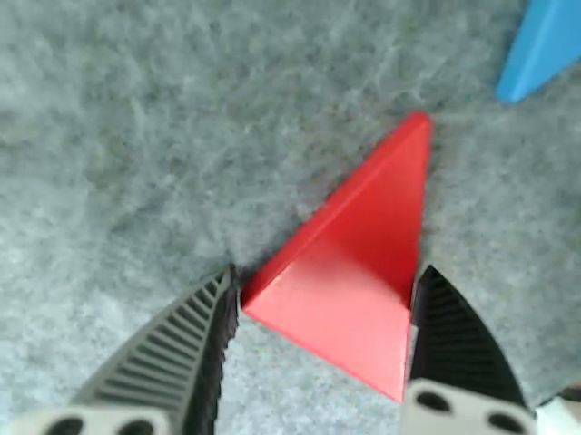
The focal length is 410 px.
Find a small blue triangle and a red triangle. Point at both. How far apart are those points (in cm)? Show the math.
Small blue triangle: at (547, 44), depth ≈ 8.2 cm
Red triangle: at (333, 292), depth ≈ 10.6 cm
Gap across the image ≈ 6.7 cm
Depth gap = 10.6 - 8.2 = 2.4 cm
Total distance = sqrt(gap across the image^2 + depth gap^2) = sqrt(6.7^2 + 2.4^2) = 7.1 cm
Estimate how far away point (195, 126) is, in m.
0.09
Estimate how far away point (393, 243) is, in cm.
10.2
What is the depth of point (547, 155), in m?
0.10
